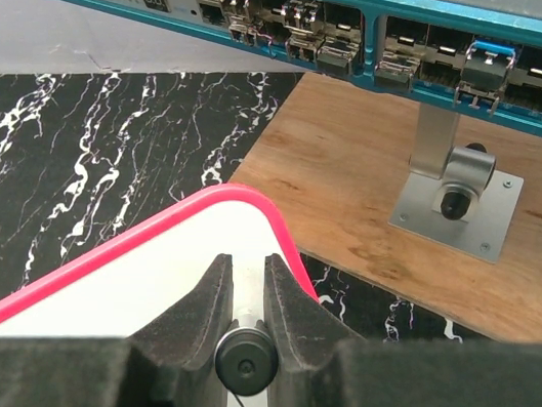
Depth to the black marker located at (246, 361), please.
1) 3.0 centimetres
2) 5.3 centimetres
3) 9.3 centimetres
3) 9.3 centimetres
Distance from the point at (267, 268) to the point at (527, 137)?
1) 104.4 centimetres
2) 43.5 centimetres
3) 67.4 centimetres
4) 28.1 centimetres
2) 43.5 centimetres
From the camera's viewpoint, is the point at (527, 137) closer in than the point at (4, 50)?
1) No
2) Yes
2) Yes
How far is the point at (518, 126) to the black marker located at (246, 361)?
1) 6.7 centimetres
2) 3.5 centimetres
3) 12.9 centimetres
4) 1.8 centimetres
3) 12.9 centimetres
